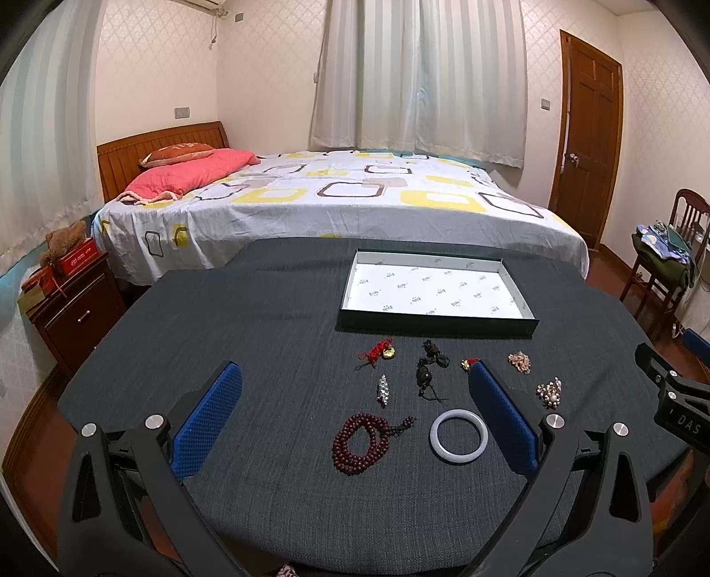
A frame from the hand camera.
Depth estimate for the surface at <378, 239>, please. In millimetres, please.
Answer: 743 mm
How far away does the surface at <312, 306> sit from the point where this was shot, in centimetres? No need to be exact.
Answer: 47 cm
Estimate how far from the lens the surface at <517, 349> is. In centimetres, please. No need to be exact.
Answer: 37 cm
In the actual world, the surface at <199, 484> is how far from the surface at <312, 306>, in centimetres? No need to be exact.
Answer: 34 cm
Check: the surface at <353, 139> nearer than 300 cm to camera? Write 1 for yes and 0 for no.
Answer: 1
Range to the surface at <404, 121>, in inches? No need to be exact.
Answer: 66 in
